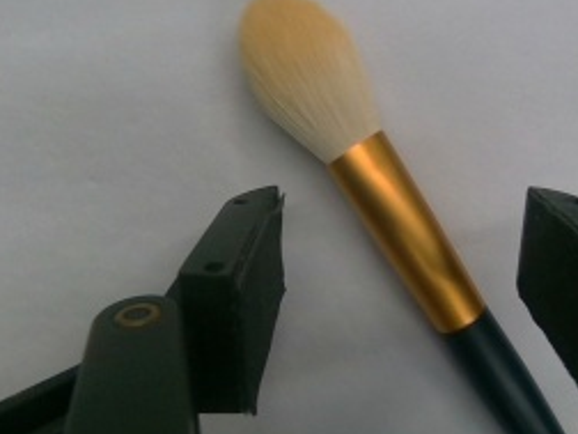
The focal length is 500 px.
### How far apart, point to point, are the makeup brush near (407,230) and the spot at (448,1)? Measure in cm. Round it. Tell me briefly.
Approximately 6 centimeters.

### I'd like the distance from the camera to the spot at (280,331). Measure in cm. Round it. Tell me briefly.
The spot at (280,331) sits about 12 centimeters away.

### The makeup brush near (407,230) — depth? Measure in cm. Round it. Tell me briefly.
Close to 11 centimeters.

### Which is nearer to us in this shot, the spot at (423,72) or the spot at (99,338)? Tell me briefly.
The spot at (99,338) is the nearer one.

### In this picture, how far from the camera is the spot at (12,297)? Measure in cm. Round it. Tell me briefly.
It's roughly 11 centimeters from the lens.

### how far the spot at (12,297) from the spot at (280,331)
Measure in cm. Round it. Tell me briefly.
Looks like 6 centimeters.

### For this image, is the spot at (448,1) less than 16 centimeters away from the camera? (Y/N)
Y

